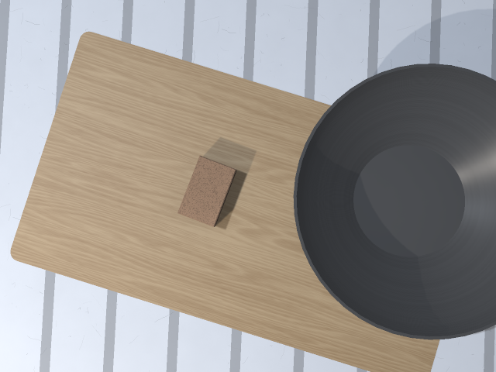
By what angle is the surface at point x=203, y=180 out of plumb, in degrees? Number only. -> 90
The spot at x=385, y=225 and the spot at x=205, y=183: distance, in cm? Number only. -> 17.0
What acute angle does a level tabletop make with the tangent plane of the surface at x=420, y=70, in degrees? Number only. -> 59
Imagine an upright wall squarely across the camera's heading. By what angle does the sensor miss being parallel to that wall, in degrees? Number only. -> 88
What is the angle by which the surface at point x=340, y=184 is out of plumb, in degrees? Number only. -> 52
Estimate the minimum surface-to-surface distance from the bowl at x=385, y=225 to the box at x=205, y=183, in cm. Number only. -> 6.2
